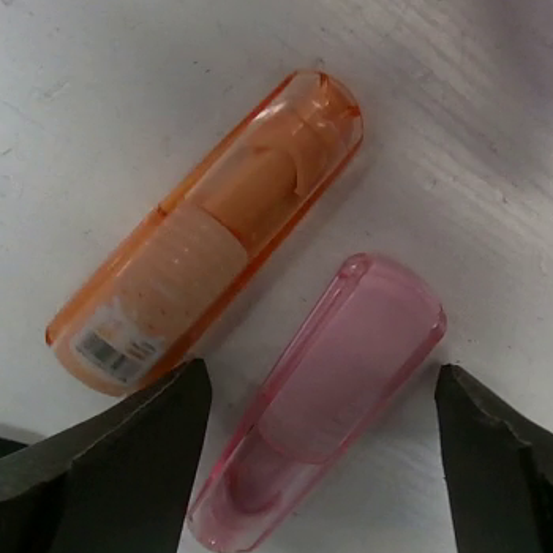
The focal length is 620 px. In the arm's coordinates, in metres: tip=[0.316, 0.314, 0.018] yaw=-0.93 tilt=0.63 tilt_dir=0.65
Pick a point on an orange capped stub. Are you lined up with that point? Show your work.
Orange capped stub: pixel (214, 233)
Where the gripper would land if lowered vertically: (321, 379)
Offset right in the image ≈ -0.021 m
Offset up in the image ≈ 0.038 m
Image right, in the arm's axes = (cos(yaw), sin(yaw)) = (cos(-0.93), sin(-0.93)) = (0.598, -0.802)
Image up, in the arm's axes = (-sin(yaw), cos(yaw)) = (0.802, 0.598)
Move = offset right · image right + offset up · image up = -0.021 · (0.598, -0.802) + 0.038 · (0.802, 0.598) = (0.018, 0.040) m
Target = tip + move = (0.316, 0.314) + (0.018, 0.040) = (0.334, 0.354) m
Distance to move = √(0.018² + 0.040²) = 0.044 m
Lined up (within 0.02 m)? 0.044 ≥ 0.02, so no
